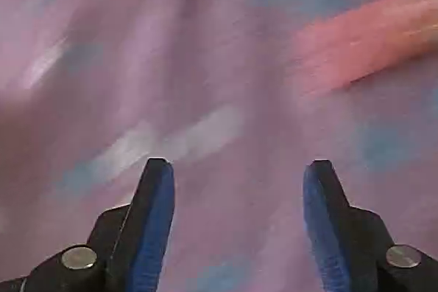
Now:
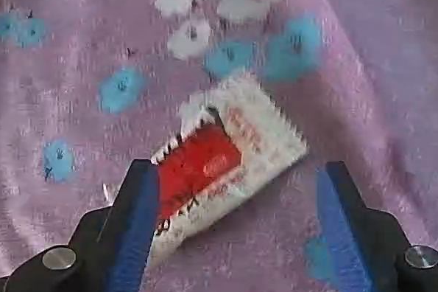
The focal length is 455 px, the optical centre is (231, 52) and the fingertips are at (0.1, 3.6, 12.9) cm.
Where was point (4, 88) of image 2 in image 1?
[268, 50]
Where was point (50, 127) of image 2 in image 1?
[345, 106]
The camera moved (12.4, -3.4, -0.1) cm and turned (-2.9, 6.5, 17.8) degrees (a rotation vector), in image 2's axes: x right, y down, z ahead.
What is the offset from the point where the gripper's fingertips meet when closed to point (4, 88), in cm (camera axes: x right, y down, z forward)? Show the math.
In image 1: (268, 50)
Lens distortion: too large to triangulate
Estimated depth ~ 23.5 cm
Right of the camera ~ -13.0 cm
Down from the camera ~ 2.0 cm
Offset = (right, down, depth) - fingertips = (-13.0, 2.0, 23.5) - (0.1, 3.6, 12.9) = (-13.1, -1.6, 10.6) cm
Between the fingers? no
